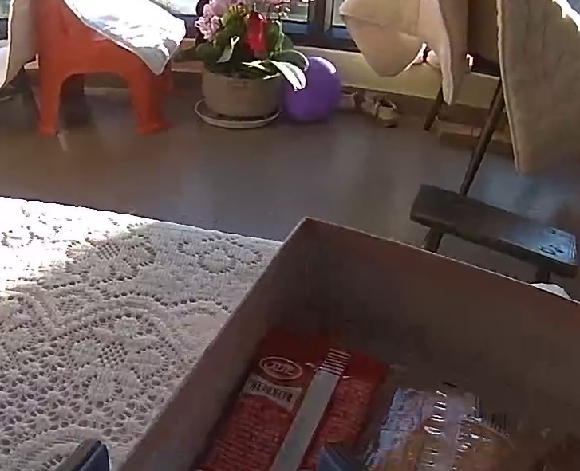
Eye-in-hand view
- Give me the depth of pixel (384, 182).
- 1.61 m.
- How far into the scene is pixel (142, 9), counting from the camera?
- 1.70 m.
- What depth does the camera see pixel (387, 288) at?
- 0.29 m.
